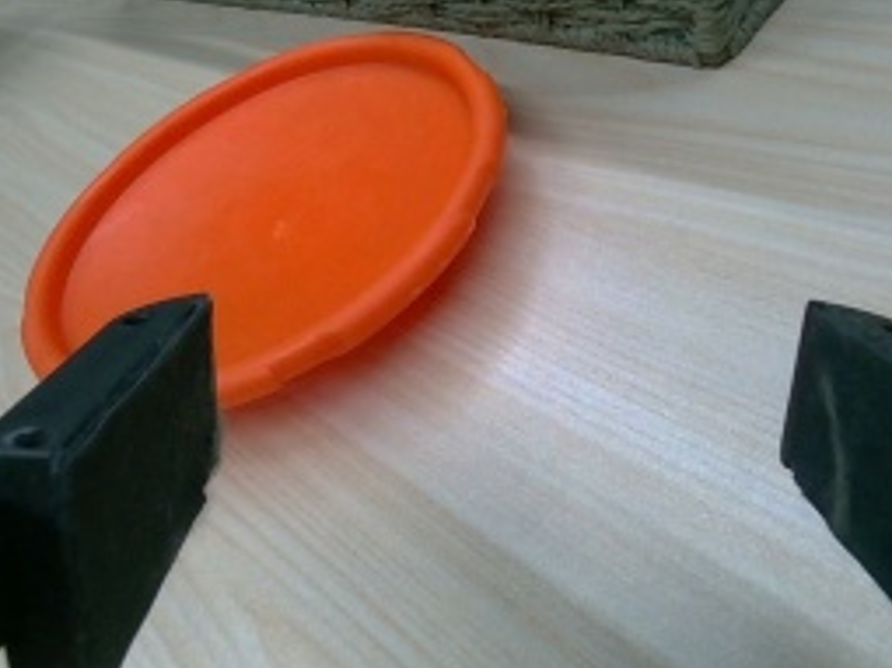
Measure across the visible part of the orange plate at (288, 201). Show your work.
Real size ≈ 14.6 cm
Edge pixels: (29, 358), (500, 97)
Size in pixels = sqrt((500 - 29)^2 + (358 - 97)^2) = 538 px
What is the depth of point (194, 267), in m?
0.23
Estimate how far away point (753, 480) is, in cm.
13.4
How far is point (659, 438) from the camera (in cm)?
14.5
